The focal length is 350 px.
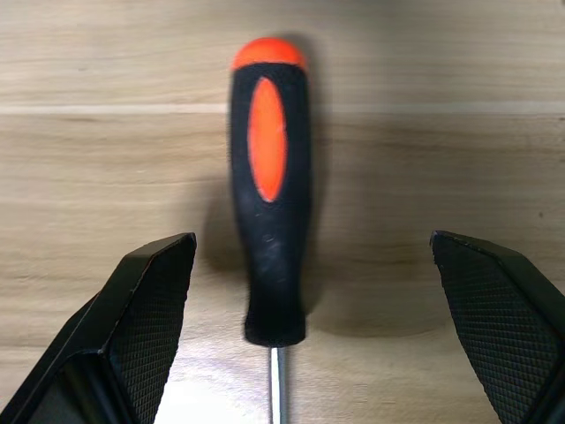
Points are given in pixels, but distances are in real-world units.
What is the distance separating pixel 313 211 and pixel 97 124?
84 millimetres

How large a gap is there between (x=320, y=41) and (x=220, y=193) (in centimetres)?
6.8

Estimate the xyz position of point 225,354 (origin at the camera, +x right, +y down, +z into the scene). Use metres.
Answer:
(-0.017, 0.046, 0.111)

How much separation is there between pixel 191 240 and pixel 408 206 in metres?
0.072

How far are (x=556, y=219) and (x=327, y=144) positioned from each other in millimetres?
82

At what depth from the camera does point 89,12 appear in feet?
0.428

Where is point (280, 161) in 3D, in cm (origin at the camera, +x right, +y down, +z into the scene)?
(0.0, -1.5, 9.9)

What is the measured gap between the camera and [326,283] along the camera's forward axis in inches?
4.47

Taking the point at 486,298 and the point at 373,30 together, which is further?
the point at 373,30

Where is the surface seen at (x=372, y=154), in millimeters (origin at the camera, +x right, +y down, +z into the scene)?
(32, -21, 120)

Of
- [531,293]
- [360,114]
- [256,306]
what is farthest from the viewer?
[360,114]

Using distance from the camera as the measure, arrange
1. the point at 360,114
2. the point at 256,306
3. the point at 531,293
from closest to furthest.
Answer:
the point at 531,293
the point at 256,306
the point at 360,114

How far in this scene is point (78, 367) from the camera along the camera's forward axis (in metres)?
0.056

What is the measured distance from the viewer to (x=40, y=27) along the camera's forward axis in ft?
0.430

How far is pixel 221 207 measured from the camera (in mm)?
117

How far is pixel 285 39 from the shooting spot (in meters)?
0.127

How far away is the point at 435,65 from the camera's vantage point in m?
0.125

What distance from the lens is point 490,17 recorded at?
0.419 feet

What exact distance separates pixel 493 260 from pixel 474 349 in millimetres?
23

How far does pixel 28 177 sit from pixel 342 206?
112 mm

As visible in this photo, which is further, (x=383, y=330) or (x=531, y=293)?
(x=383, y=330)

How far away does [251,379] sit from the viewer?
0.363ft

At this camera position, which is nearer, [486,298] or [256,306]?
[486,298]
